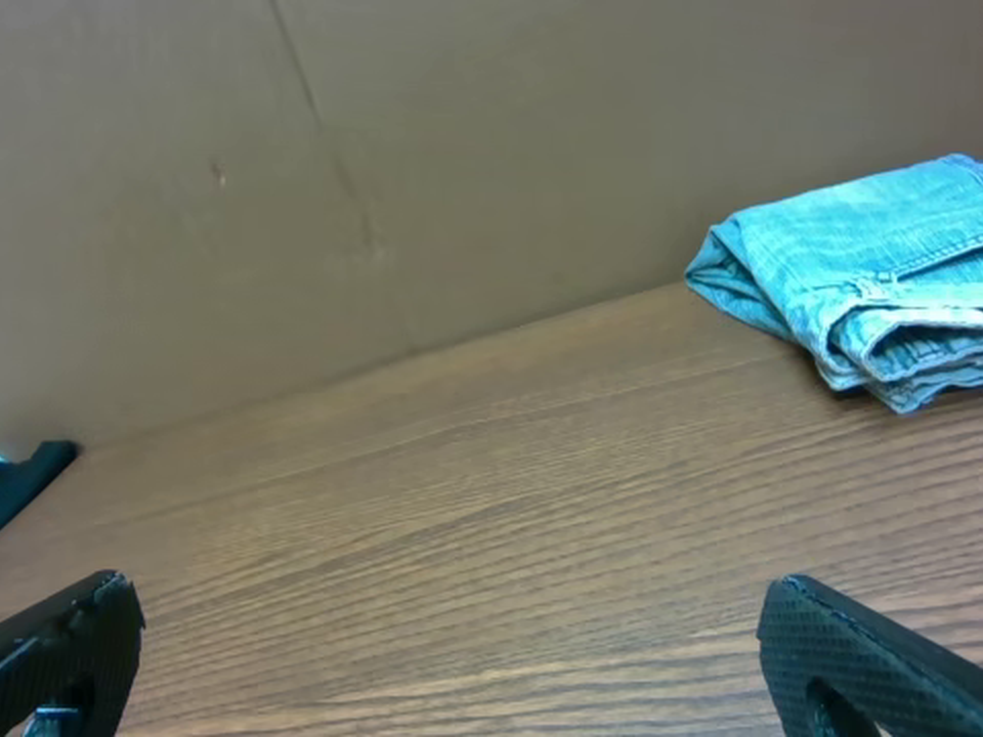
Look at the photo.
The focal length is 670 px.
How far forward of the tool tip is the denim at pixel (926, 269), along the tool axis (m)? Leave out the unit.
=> 0.302
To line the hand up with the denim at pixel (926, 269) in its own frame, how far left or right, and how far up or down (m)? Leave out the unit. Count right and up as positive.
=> 0.276, -0.037
